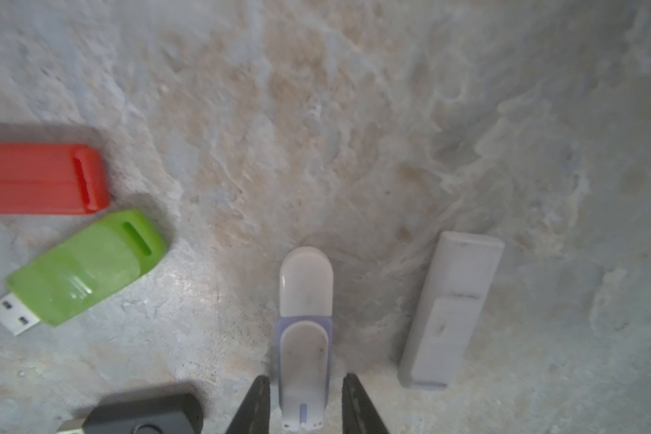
The uncapped red drive located at 20,177 lies to the gripper's left.
For the jaws to reach the white drive located at 305,333, they need to travel 0.1 centimeters to the left, 2.5 centimeters up and 0.1 centimeters back.
In gripper coordinates, the vertical delta from the gripper's pointing axis to the uncapped red drive located at 20,177 is 7.0 centimeters up.
